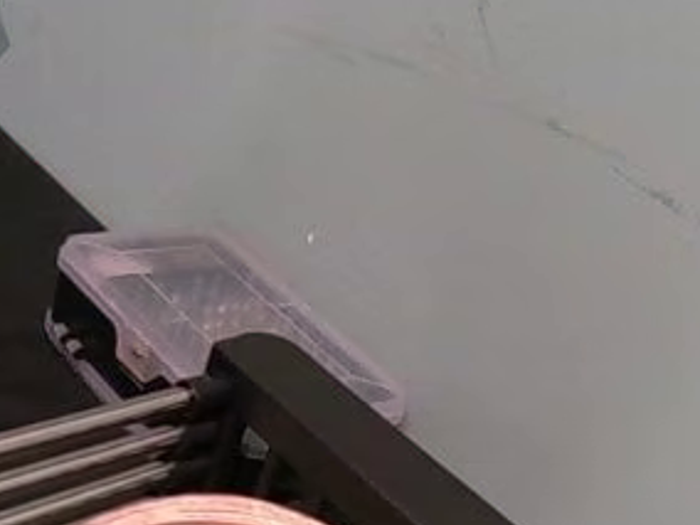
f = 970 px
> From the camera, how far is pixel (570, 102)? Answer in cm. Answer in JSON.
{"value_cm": 36.2}
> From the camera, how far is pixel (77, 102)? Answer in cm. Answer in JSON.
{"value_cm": 62.7}
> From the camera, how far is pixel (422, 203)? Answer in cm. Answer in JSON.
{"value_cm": 41.9}
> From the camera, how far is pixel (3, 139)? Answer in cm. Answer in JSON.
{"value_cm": 67.6}
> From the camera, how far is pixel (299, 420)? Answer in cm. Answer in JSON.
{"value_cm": 31.3}
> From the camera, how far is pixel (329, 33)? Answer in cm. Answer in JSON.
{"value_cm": 45.4}
